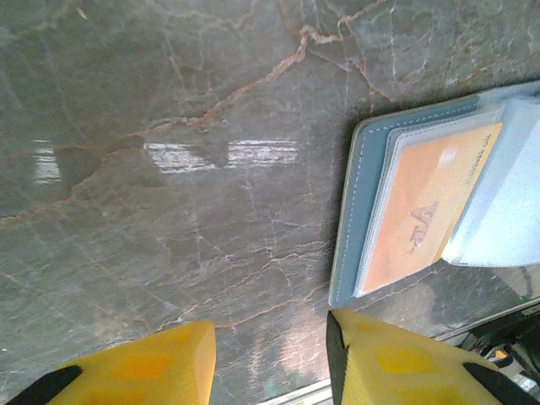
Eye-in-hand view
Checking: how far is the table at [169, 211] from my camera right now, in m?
0.111

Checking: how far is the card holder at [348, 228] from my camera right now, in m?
0.142

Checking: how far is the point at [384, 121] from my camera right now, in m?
0.115

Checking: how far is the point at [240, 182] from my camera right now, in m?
0.115

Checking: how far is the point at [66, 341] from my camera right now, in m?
0.128

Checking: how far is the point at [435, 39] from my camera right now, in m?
0.112

